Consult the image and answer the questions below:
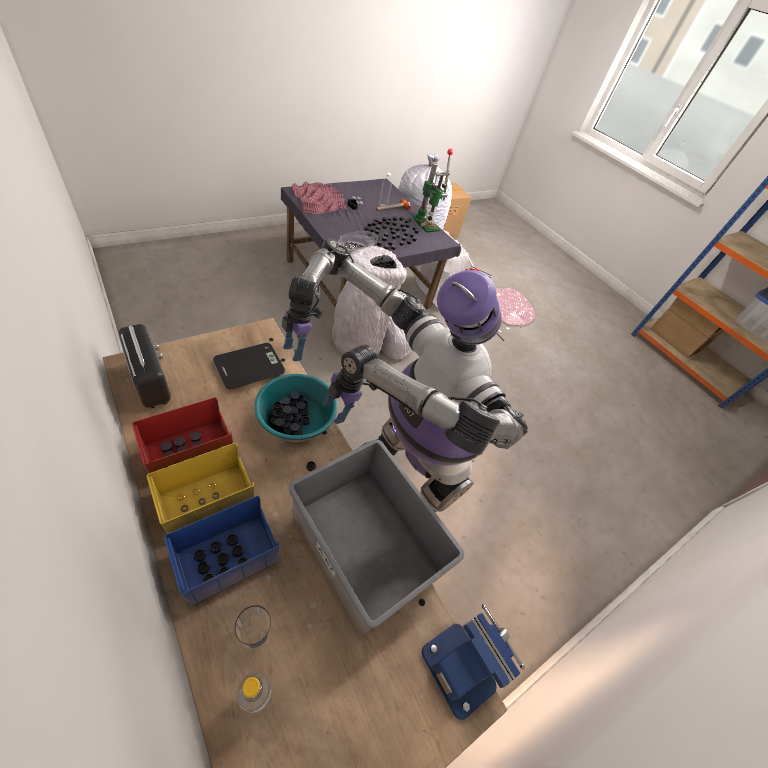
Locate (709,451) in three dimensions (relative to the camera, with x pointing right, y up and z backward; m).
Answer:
(2.303, -0.478, -2.917)

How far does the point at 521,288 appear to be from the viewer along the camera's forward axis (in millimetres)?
3829

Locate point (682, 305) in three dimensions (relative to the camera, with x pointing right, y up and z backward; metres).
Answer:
(2.410, 0.634, -3.328)

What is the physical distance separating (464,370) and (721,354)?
3.526 meters

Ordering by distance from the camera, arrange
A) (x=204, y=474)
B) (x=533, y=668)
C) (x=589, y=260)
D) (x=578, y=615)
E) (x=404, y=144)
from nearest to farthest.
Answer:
(x=204, y=474)
(x=533, y=668)
(x=578, y=615)
(x=404, y=144)
(x=589, y=260)

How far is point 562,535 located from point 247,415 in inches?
73.27

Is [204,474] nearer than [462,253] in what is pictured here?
Yes

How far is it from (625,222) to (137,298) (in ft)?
13.771

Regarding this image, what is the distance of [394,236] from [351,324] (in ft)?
2.320

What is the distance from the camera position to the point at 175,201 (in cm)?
318.8

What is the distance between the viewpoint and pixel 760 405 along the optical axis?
335.7cm

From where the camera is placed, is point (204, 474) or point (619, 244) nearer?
point (204, 474)

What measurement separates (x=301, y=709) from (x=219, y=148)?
3.454m

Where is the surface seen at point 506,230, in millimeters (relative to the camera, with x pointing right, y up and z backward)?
(1344, 1684, -4521)

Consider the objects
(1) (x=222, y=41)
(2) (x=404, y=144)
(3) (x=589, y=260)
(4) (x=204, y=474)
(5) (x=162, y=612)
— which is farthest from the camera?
(3) (x=589, y=260)

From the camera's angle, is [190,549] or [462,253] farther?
[462,253]

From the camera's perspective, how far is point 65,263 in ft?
4.550

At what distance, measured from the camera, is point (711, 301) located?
10.626 ft

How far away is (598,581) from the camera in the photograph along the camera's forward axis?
2.161m

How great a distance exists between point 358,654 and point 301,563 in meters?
0.264

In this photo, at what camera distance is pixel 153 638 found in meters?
0.764

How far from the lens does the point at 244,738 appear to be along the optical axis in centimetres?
88.1

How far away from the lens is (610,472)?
2637 mm
